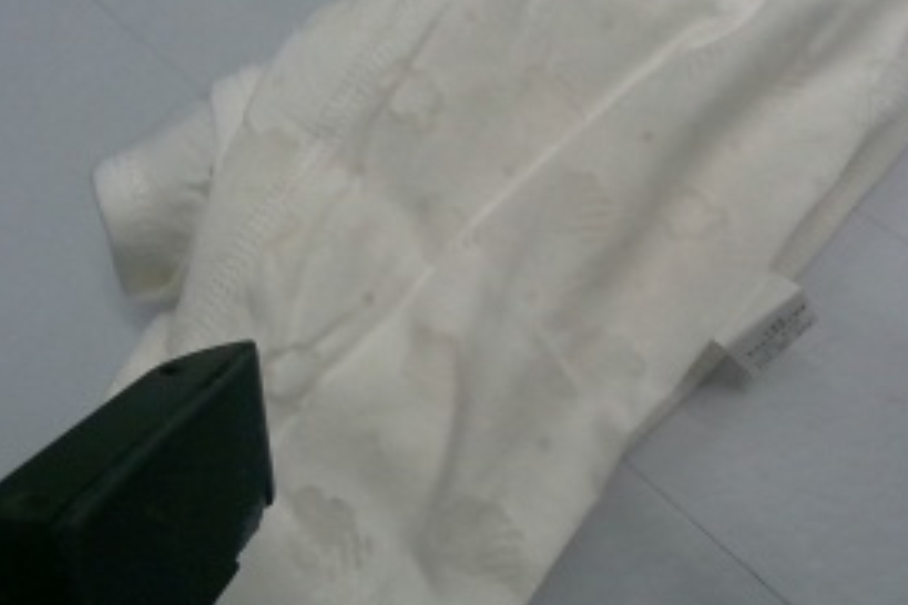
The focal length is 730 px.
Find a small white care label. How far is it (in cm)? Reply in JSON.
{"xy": [773, 317], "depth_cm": 15.5}
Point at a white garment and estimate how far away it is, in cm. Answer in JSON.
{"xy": [480, 204], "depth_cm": 16.2}
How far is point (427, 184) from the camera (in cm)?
16.2
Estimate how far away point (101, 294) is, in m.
0.19
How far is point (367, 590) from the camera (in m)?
0.14
